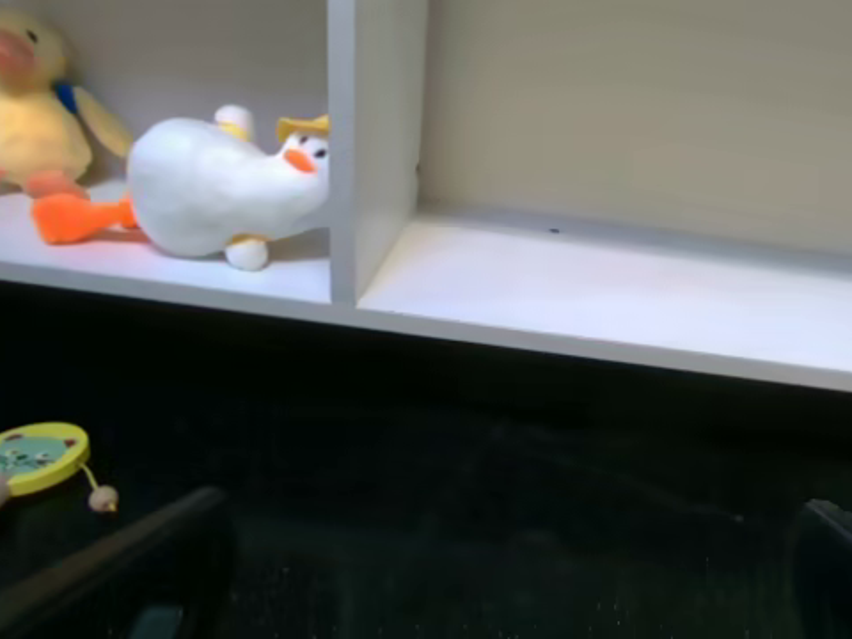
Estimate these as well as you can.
pointing at the yellow duck: required horizontal and vertical move left 31.8 centimeters / up 2.3 centimeters
